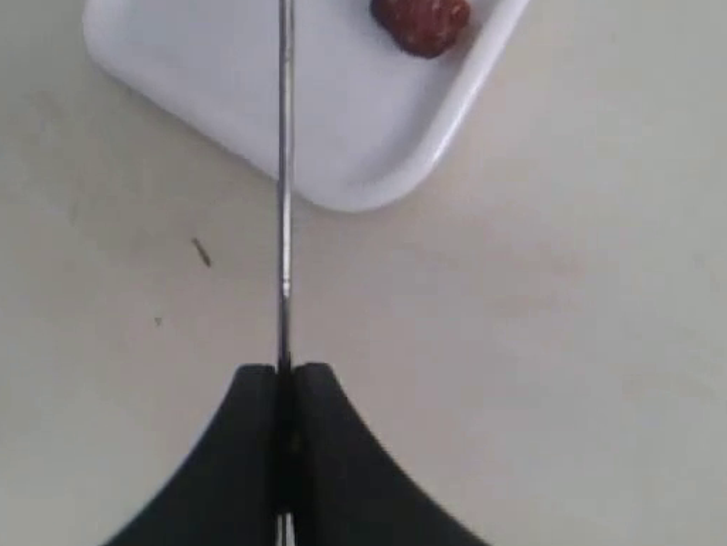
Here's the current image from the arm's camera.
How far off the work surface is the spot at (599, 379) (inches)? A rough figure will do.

0

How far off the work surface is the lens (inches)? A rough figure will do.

7

